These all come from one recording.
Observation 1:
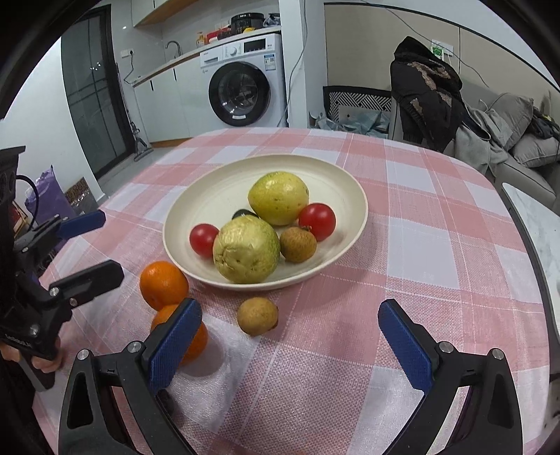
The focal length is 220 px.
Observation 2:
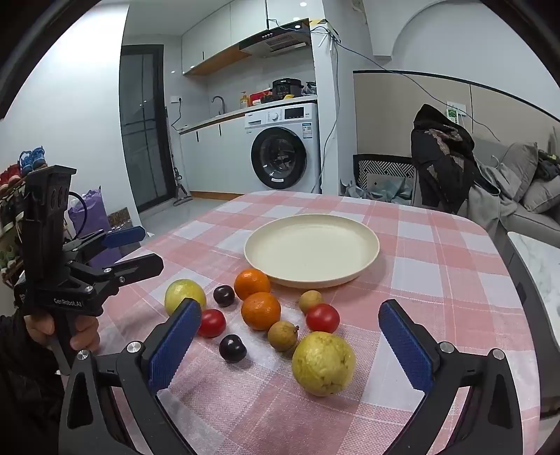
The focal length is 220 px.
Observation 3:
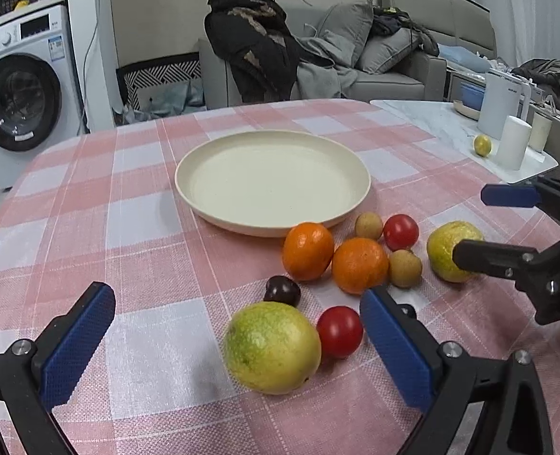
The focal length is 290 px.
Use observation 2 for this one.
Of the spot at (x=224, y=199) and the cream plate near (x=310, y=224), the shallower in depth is the cream plate near (x=310, y=224).
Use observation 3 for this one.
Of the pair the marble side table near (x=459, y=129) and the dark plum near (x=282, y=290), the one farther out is the marble side table.
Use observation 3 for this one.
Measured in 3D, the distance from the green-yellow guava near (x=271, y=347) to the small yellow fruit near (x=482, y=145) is 912 millimetres.
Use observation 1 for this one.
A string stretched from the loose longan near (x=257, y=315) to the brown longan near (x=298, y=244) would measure 58 millimetres.
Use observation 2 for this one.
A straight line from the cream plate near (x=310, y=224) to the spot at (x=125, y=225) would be 1537 millimetres long.
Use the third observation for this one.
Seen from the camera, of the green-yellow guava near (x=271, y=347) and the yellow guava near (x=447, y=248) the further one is the yellow guava.
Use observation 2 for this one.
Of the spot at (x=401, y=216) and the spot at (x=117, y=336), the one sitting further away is the spot at (x=401, y=216).
